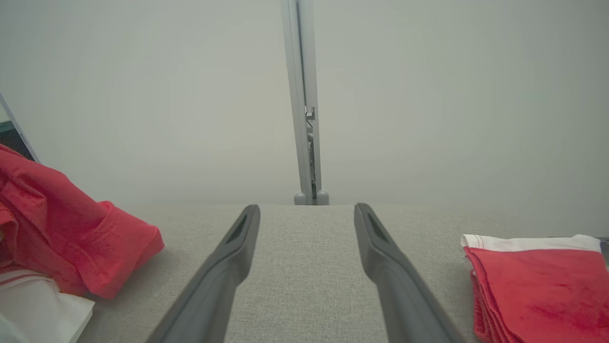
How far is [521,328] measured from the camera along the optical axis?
17.5 centimetres

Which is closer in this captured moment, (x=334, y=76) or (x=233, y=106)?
(x=334, y=76)

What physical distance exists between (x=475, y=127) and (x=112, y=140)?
1.083 m

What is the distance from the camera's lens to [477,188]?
2.196ft

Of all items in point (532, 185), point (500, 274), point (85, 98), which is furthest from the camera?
point (85, 98)

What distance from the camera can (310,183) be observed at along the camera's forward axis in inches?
29.31

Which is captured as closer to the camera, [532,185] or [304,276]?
[304,276]

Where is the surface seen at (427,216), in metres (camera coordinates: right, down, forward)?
(0.208, 0.045, 0.395)

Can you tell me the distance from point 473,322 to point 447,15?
1.997ft

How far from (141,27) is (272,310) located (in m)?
0.762

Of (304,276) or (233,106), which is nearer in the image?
(304,276)

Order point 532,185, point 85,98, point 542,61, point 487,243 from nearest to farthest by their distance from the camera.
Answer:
point 487,243
point 542,61
point 532,185
point 85,98

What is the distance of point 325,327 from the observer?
0.231 metres

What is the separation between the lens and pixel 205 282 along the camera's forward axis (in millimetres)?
66

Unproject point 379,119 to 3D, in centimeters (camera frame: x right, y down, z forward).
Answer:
(20.1, -18.7, 62.9)

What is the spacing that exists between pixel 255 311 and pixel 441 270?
8.85 inches

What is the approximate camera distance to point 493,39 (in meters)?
0.510

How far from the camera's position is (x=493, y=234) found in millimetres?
339

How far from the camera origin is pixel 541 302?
0.195 metres

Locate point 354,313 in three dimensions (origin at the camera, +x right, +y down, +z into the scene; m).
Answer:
(0.052, 0.129, 0.242)

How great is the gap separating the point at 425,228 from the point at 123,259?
410mm

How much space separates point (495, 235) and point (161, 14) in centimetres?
85.6

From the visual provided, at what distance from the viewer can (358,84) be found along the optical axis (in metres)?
0.600
